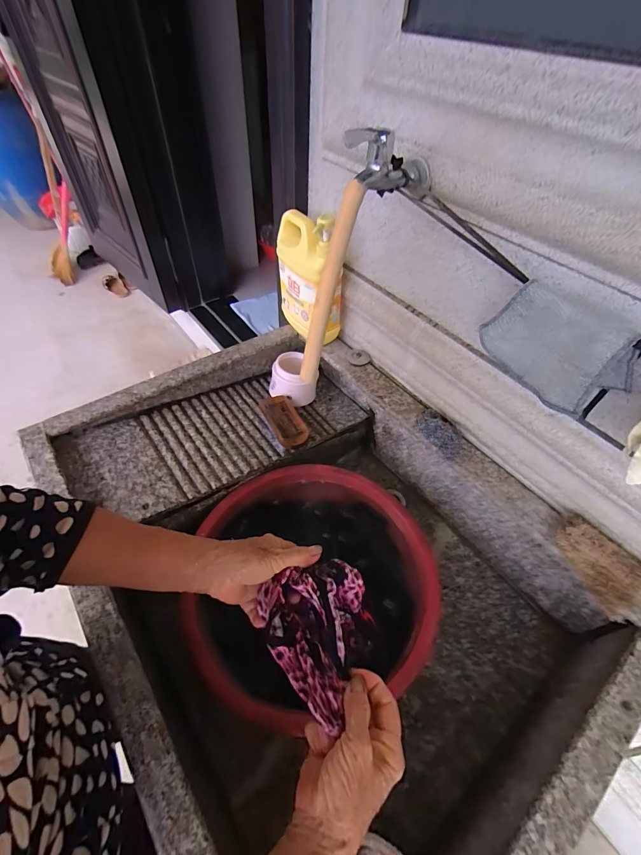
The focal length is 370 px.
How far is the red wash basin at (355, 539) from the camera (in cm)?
60.7
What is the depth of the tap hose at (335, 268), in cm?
48.1
